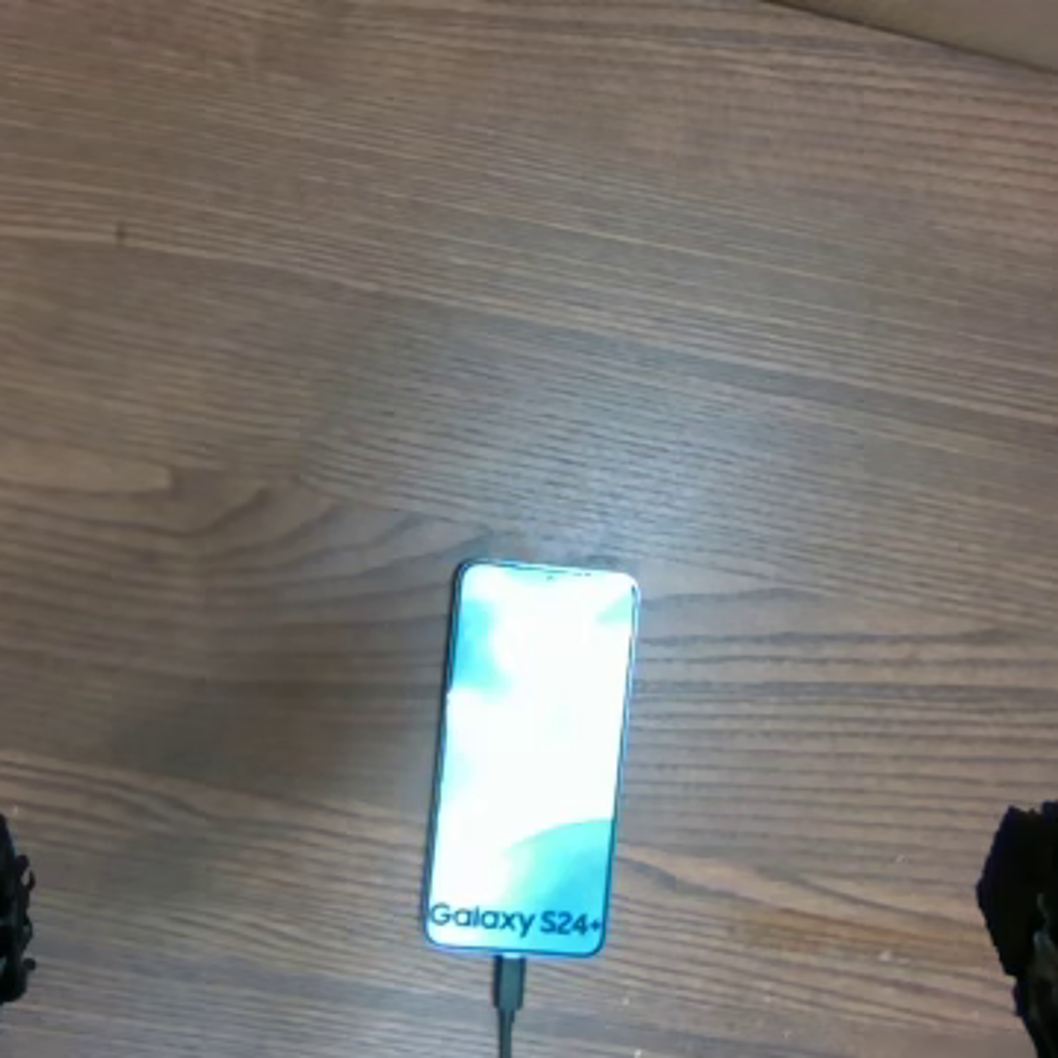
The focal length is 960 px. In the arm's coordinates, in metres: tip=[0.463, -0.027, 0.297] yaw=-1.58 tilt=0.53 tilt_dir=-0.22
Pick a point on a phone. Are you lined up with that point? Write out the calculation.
Phone: pixel (542, 633)
Going straight down, the gripper lands at: (398, 654)
Error right in the picture: about 0.058 m
Error up in the picture: about 0.010 m
Picture right, in the arm's axes = (cos(yaw), sin(yaw)) = (cos(-1.58), sin(-1.58)) = (-0.009, -1.000)
Picture up, in the arm's axes = (-sin(yaw), cos(yaw)) = (1.000, -0.009)
Move = error right * picture right + error up * picture up = 0.058 * (-0.009, -1.000) + 0.010 * (1.000, -0.009) = (0.009, -0.058) m
Target = tip + move = (0.463, -0.027) + (0.009, -0.058) = (0.472, -0.085) m
Distance to move = sqrt(0.009^2 + (-0.058)^2) = 0.059 m
Lined up (within 0.02 m)? 0.059 >= 0.02, so no
